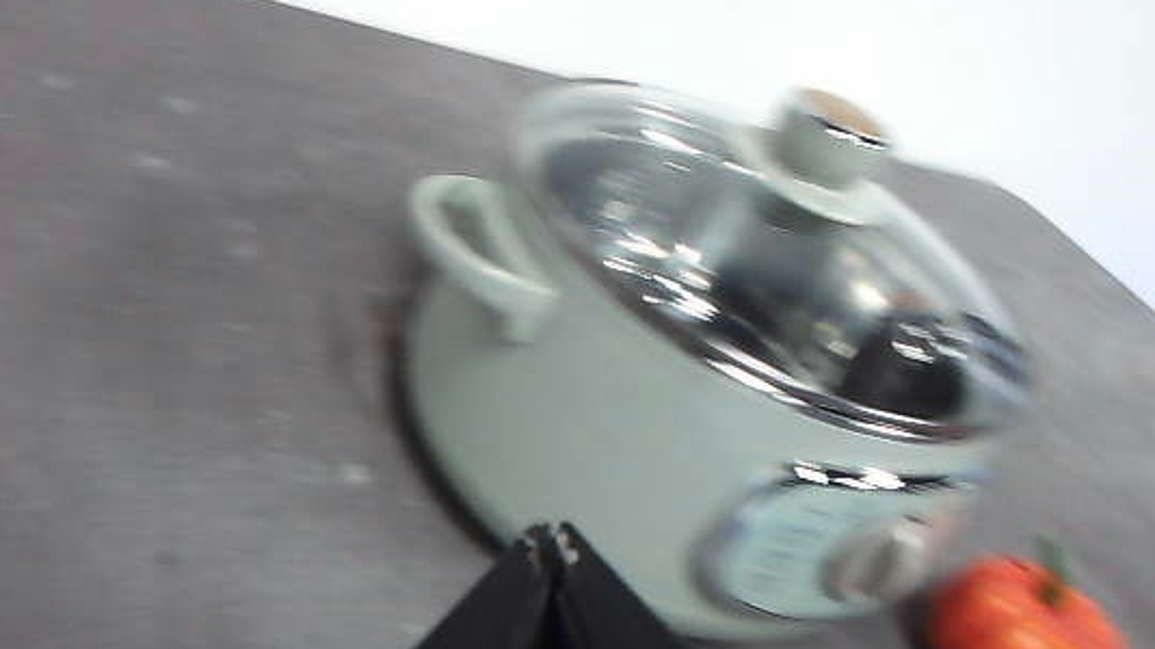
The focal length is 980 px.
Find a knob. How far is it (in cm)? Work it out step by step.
Position in the image: (883, 563)
Edge pixels: (825, 583), (925, 549)
Span in the image = sqrt((925 - 825)^2 + (583 - 549)^2) = 106 px
Actual span: about 3.8 cm
Depth = focal length * actual span / span in the image = 980 * 3.8 / 106 = 35.1 cm
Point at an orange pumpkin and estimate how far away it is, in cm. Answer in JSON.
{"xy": [1026, 647], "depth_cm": 41.8}
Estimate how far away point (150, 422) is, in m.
0.382
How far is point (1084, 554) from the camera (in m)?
0.586
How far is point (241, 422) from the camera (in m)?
0.401
